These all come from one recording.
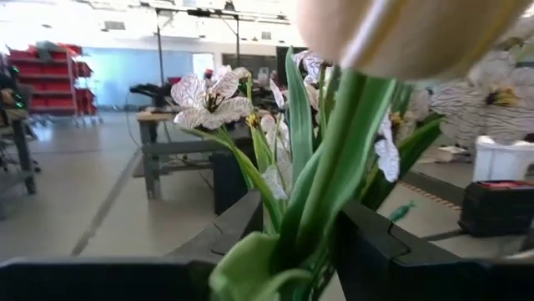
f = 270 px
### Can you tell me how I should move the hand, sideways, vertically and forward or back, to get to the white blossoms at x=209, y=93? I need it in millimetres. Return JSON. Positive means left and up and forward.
{"left_mm": 38, "up_mm": 39, "forward_mm": 30}

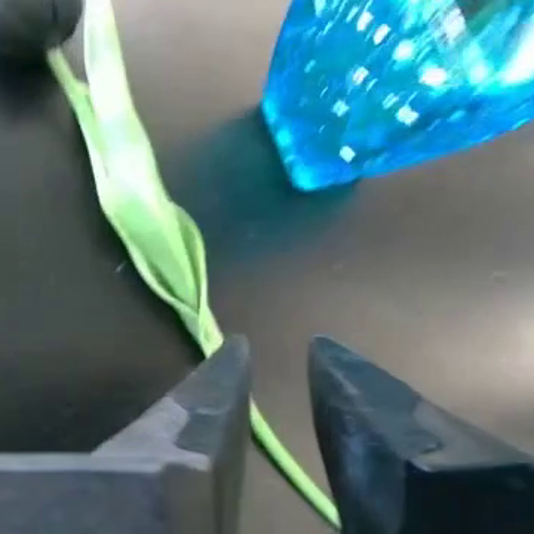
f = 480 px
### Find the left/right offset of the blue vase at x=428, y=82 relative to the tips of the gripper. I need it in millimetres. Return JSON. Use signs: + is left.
{"left_mm": -35}

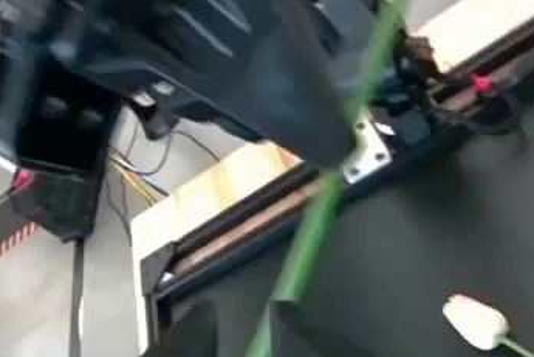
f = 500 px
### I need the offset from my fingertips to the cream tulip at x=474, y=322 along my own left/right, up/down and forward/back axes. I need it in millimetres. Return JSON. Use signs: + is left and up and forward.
{"left_mm": -211, "up_mm": -150, "forward_mm": 259}

